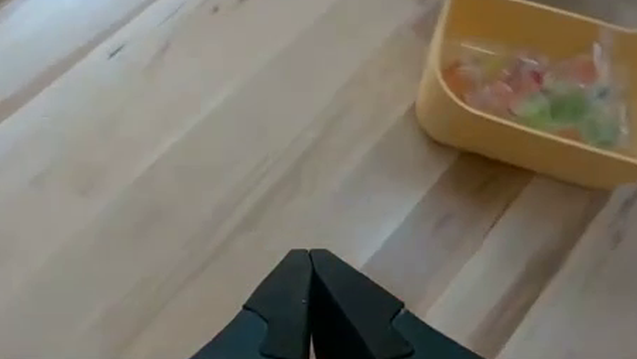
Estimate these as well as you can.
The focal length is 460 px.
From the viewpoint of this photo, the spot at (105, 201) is 26.0 centimeters away.
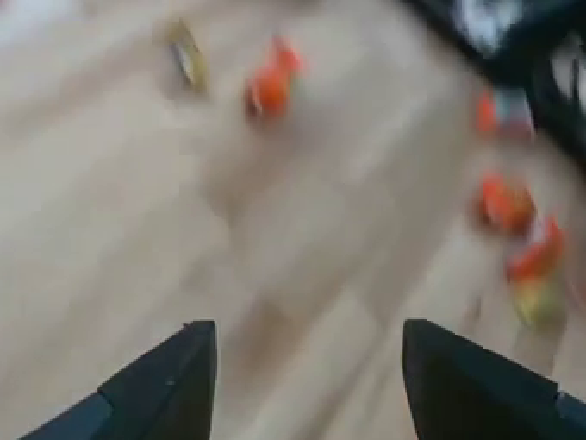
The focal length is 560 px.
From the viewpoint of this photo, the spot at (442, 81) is 58.8 centimeters away.
